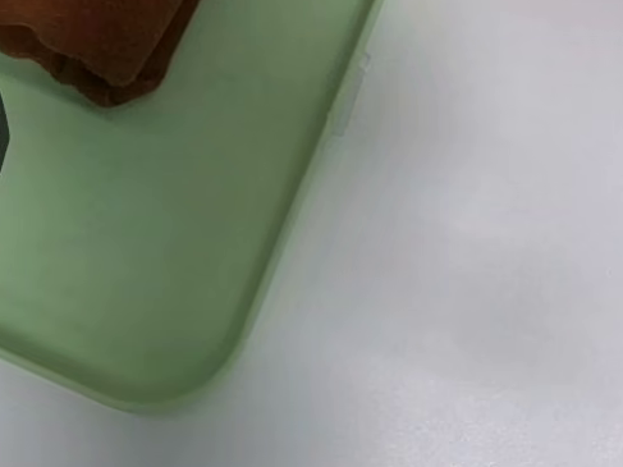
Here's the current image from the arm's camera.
| camera depth of point [595, 196] | 29 cm |
| depth of point [22, 105] | 28 cm |
| depth of point [607, 385] | 28 cm |
| lens-to-point [537, 465] distance | 28 cm |
| point [595, 196] → point [22, 105] length | 20 cm |
| measured depth of point [138, 102] | 28 cm |
